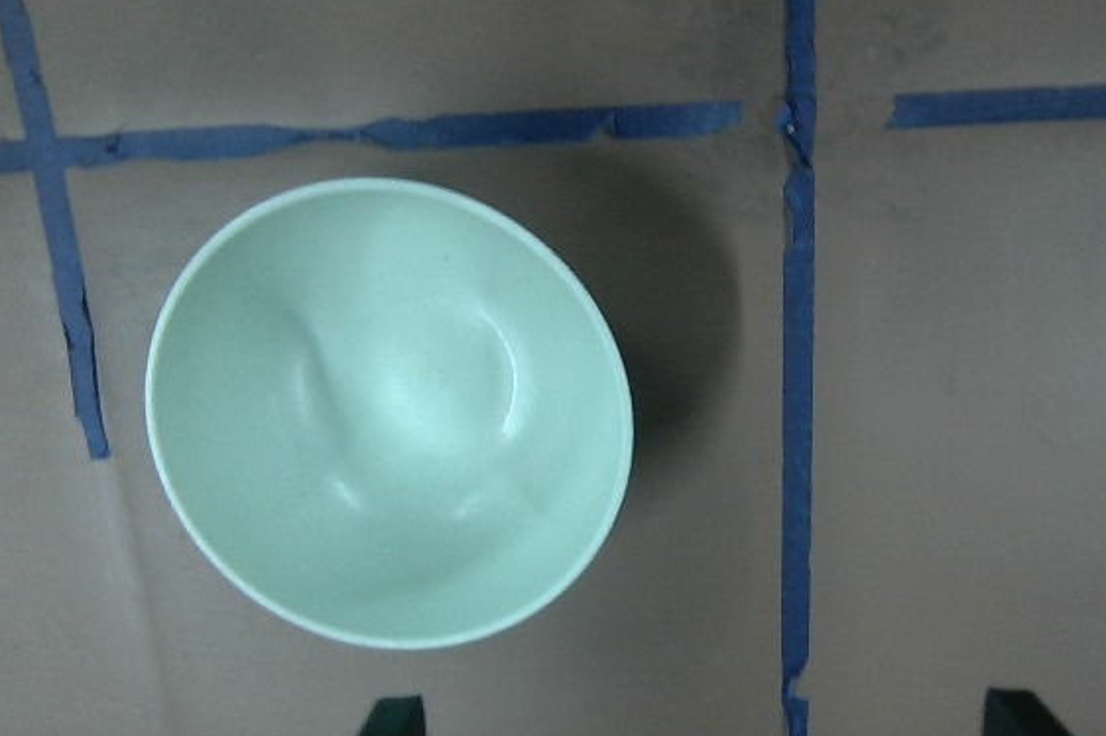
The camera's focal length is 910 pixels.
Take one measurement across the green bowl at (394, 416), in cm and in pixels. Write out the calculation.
True size ~ 13.4 cm
Edge pixels: (146, 414), (632, 414)
Size in pixels = 632 - 146 = 486 px
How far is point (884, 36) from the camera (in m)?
0.27
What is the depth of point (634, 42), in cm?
27.2
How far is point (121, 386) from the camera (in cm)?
30.6
